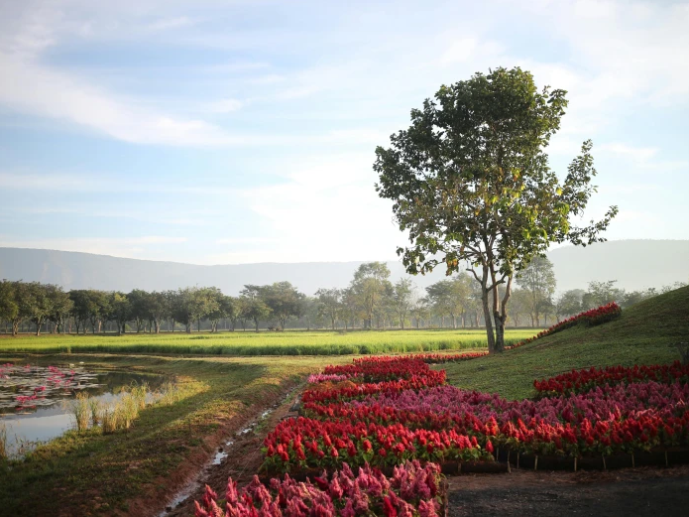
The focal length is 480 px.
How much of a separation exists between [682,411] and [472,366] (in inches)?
445

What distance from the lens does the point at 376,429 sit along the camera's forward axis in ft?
26.8

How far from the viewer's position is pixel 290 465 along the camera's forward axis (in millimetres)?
7151

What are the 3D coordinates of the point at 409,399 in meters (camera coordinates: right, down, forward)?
(1.55, 3.33, 11.36)

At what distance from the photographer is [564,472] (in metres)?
6.90

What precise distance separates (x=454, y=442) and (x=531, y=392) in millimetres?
5470

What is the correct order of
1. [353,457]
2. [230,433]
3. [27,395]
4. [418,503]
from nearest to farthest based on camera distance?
[418,503] < [353,457] < [230,433] < [27,395]

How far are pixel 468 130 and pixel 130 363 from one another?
1063 inches

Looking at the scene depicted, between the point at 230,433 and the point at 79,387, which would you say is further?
the point at 79,387

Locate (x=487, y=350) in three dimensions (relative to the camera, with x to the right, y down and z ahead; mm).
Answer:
(10428, 6728, 34993)

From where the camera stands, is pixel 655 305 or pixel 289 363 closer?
pixel 655 305

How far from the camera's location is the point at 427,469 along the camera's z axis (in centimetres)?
568

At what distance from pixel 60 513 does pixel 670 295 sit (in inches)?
877

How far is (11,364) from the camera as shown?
107ft

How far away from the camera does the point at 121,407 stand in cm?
1365

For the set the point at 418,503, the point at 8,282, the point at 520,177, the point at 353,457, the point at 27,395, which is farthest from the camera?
the point at 8,282

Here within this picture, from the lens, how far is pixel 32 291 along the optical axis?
7929cm

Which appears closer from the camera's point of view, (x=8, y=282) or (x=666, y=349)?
(x=666, y=349)

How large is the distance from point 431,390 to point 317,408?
11.9 ft

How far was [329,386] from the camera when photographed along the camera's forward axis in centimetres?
1403

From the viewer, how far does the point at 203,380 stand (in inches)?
919

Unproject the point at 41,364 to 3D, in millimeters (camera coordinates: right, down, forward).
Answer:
(-21048, 7361, 33413)

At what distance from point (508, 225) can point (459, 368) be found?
725 centimetres
